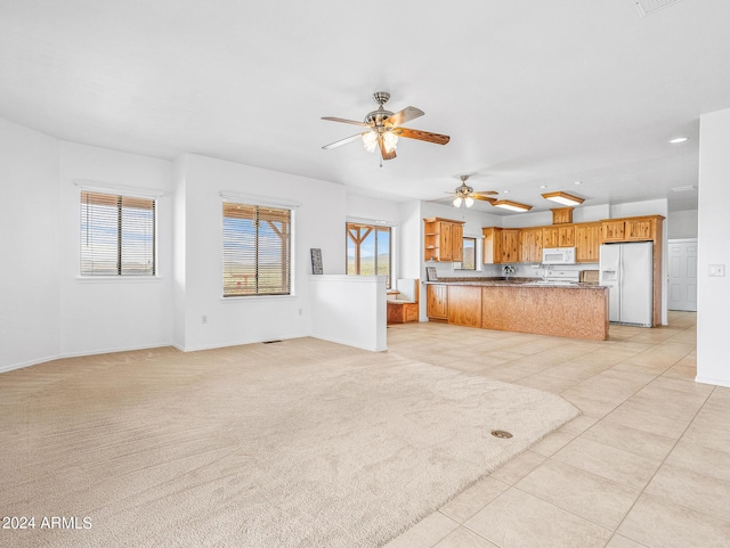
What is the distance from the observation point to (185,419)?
2889 mm

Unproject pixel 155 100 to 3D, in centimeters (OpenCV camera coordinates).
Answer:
(-205, -170, 370)

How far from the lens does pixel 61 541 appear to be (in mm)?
1568

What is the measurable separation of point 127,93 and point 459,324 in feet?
22.9

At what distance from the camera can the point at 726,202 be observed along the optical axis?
375 cm

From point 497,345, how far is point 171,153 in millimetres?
5617

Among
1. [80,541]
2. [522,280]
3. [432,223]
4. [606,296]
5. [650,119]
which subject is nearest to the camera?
[80,541]

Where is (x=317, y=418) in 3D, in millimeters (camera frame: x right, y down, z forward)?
(-368, 1125, 2930)

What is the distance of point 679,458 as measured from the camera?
230 cm

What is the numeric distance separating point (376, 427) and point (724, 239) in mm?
3917

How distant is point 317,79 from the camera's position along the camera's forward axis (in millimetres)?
3234

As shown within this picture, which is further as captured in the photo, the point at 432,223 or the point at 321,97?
the point at 432,223

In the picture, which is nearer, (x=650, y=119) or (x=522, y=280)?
(x=650, y=119)

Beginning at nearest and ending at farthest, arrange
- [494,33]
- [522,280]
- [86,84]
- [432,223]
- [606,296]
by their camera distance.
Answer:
[494,33]
[86,84]
[606,296]
[432,223]
[522,280]

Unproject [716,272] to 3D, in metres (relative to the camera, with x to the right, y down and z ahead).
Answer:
(3.55, -0.01, 3.81)

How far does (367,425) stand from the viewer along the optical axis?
2.79 m

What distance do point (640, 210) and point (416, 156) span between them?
6.42 meters

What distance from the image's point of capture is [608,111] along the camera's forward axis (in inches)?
151

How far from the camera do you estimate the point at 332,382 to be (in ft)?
12.8

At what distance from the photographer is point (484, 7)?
7.75 feet

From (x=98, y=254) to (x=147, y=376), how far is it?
2.23 meters

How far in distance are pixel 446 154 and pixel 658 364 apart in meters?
3.81

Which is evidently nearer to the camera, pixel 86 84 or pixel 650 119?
pixel 86 84
